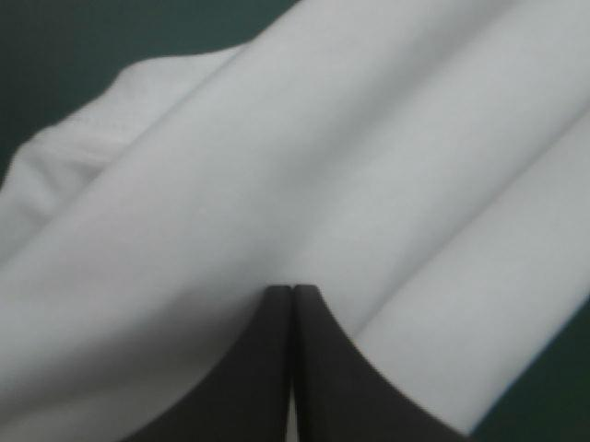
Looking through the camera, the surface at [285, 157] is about 11.8 centimetres away.
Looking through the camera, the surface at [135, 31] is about 11.7 centimetres away.
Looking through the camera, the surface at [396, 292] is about 13.2 centimetres away.
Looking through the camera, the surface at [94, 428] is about 11.4 centimetres away.
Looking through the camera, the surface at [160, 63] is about 11.8 centimetres away.
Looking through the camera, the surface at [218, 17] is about 12.1 centimetres away.
